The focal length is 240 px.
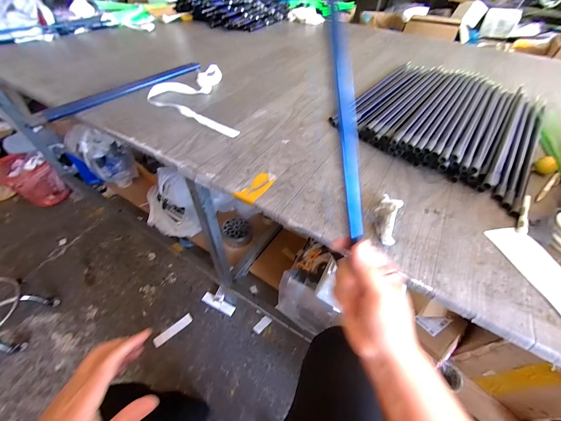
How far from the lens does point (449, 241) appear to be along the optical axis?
0.40 meters

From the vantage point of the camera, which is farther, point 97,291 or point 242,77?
point 97,291

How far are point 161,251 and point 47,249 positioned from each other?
0.59 meters

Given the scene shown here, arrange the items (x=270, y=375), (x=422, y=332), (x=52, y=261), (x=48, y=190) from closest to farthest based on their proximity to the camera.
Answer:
(x=422, y=332) < (x=270, y=375) < (x=52, y=261) < (x=48, y=190)

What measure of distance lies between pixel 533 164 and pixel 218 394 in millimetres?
1149

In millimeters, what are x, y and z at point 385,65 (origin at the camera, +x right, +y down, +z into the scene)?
(412, -573, 956)

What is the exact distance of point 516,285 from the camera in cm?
35.0

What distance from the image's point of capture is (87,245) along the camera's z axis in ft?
4.10

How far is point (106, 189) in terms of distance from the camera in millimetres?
1442

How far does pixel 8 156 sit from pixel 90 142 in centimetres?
55.8

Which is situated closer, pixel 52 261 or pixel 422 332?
pixel 422 332

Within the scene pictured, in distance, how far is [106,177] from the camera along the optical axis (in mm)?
1247

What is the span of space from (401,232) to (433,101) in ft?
1.55

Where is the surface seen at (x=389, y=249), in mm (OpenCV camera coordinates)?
(172, 62, 383)

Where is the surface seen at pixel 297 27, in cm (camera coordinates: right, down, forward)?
(9.7, -104.6, 139.0)

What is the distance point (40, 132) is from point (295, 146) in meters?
1.38

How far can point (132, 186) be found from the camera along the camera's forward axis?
4.491 ft

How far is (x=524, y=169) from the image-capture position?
0.52 m

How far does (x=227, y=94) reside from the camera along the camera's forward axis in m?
0.75

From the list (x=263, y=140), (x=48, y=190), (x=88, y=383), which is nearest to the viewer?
(x=88, y=383)

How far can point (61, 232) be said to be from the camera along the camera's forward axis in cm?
125.0

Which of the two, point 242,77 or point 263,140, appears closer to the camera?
point 263,140

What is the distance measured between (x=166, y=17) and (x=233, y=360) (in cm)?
170.7
